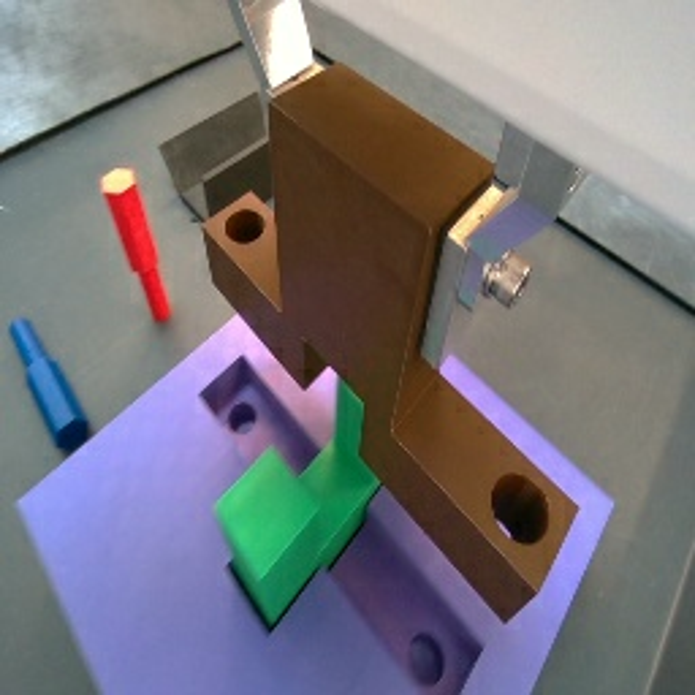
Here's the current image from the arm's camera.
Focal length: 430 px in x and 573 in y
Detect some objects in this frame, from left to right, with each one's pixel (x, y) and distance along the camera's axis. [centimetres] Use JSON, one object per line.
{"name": "blue peg", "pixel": [63, 416], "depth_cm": 28.5}
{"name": "red peg", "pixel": [120, 188], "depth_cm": 27.5}
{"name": "purple base plate", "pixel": [131, 547], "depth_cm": 21.3}
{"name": "gray metal block", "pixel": [223, 156], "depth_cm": 44.6}
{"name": "green block", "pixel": [267, 517], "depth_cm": 16.9}

